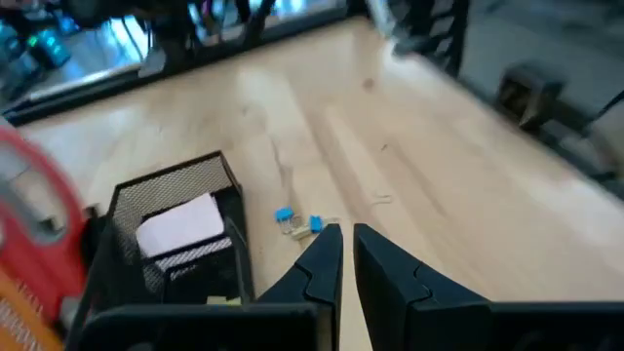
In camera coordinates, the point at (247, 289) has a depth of 23 cm.
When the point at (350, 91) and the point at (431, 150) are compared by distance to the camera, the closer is the point at (431, 150).
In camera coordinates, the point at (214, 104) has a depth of 49 cm.
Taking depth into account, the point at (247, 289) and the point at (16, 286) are 13 cm apart.
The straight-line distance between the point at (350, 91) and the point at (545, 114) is 23 cm.
